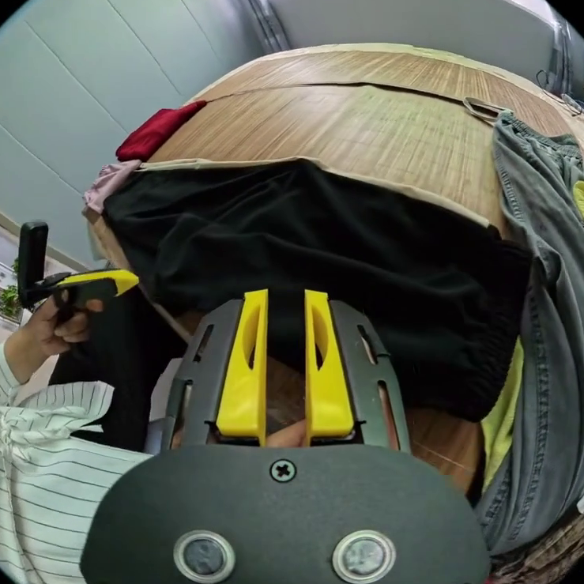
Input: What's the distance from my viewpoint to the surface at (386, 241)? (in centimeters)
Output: About 24.4 centimeters from the camera.
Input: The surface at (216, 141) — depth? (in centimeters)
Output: That's 52.1 centimeters.
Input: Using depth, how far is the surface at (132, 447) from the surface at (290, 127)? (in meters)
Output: roughly 0.753 meters
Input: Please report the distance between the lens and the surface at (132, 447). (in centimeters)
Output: Roughly 27.4 centimeters from the viewpoint.
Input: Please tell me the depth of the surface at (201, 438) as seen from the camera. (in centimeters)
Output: It's about 5.2 centimeters away.
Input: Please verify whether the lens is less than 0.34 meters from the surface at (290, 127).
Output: no
